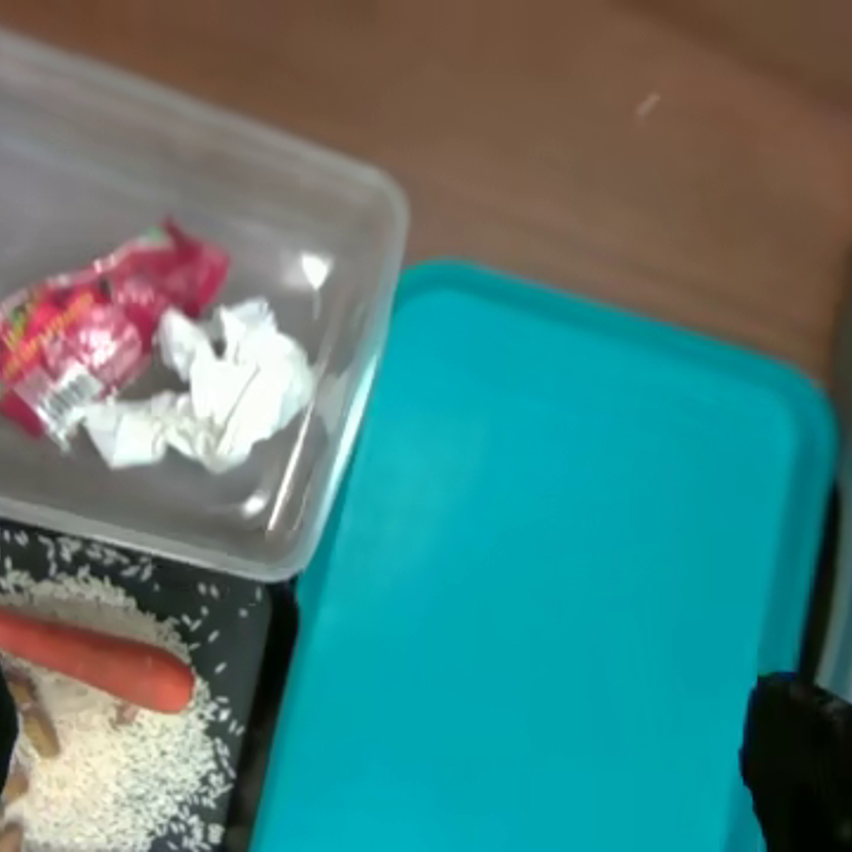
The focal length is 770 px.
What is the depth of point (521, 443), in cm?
45.2
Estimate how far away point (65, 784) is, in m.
0.38
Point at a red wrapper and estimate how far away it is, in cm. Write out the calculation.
Pixel: (55, 351)
Edges: (55, 274), (141, 368)
Size in pixels = sqrt((141 - 55)^2 + (368 - 274)^2) = 127 px
Actual size ≈ 6.1 cm
Distance from the camera = focal length * actual size / size in pixels = 770 * 6.1 / 127 = 37.0 cm
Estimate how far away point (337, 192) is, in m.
0.35
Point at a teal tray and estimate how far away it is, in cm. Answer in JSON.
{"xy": [554, 588], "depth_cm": 44.9}
